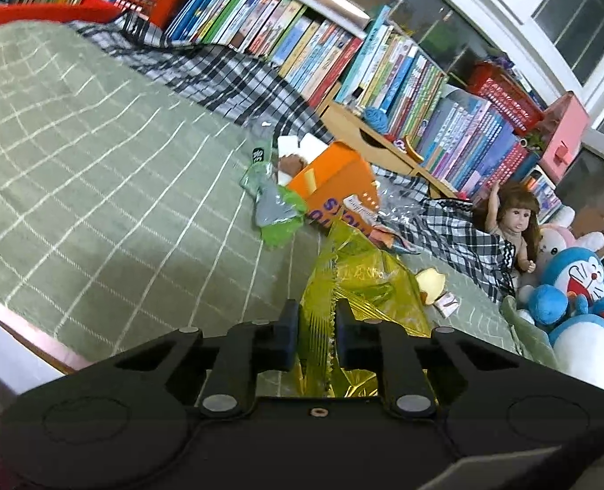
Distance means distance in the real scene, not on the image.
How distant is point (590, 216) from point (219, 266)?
91.4 cm

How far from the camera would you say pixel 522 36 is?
0.622 meters

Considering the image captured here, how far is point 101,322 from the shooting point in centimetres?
14.3

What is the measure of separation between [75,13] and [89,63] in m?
0.184

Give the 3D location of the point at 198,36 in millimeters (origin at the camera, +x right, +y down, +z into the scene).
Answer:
(-213, -415, 543)

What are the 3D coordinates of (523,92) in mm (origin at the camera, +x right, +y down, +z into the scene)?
(541, -370, 613)

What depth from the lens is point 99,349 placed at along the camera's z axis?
0.133m

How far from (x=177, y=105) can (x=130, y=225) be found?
21.0 cm

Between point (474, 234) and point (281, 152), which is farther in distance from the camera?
point (474, 234)

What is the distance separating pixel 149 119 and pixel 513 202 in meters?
0.705

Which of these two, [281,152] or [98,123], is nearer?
[98,123]

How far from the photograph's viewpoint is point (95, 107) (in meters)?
0.257

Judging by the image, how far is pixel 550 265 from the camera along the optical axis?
21.40 inches

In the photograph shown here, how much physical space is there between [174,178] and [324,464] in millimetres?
264

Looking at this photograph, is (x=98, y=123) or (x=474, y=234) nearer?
(x=98, y=123)

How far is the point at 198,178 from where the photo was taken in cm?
28.8

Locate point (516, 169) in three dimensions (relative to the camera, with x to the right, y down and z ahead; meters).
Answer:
(0.548, -0.189, 0.700)

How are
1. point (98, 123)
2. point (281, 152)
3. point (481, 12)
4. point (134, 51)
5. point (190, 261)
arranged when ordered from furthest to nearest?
point (481, 12), point (134, 51), point (281, 152), point (98, 123), point (190, 261)

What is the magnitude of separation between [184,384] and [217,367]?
0.011 meters

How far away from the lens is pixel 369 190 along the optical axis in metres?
0.313

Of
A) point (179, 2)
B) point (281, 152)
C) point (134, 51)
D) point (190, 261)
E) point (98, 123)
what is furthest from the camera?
point (179, 2)

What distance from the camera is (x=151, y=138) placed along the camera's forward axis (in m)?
0.282

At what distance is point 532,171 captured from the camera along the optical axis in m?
0.675
